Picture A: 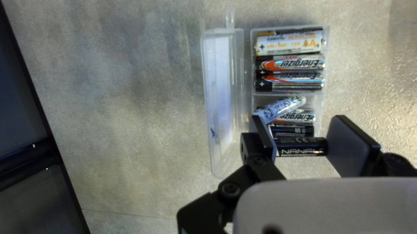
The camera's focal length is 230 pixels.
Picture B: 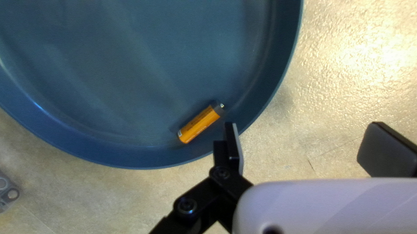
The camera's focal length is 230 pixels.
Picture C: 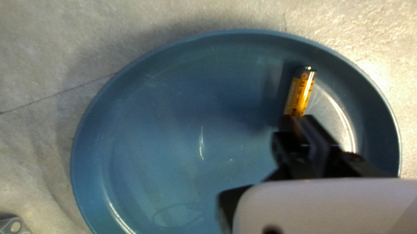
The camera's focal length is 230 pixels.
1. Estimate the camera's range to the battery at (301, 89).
5.8 inches.
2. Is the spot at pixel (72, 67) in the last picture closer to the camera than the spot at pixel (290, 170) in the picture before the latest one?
Yes.
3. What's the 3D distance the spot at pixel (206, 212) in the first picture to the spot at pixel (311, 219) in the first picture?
1.7 inches.
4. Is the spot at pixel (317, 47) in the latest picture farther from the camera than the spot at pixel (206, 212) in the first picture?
Yes.
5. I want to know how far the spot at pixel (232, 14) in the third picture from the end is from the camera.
7.7 inches.
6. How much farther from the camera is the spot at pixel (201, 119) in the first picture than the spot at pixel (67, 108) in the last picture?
2.5 inches.
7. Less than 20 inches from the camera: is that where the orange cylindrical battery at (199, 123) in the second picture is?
Yes.
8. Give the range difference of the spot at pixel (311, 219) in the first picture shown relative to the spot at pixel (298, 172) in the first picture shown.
-6.3 inches.
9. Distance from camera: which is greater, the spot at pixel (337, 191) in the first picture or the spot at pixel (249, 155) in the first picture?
The spot at pixel (249, 155) in the first picture.
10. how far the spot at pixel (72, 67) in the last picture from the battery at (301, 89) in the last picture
6.2 inches.
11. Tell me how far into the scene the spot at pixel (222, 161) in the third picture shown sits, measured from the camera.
7.5 inches.
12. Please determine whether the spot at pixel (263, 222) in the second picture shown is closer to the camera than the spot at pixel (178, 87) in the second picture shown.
Yes.
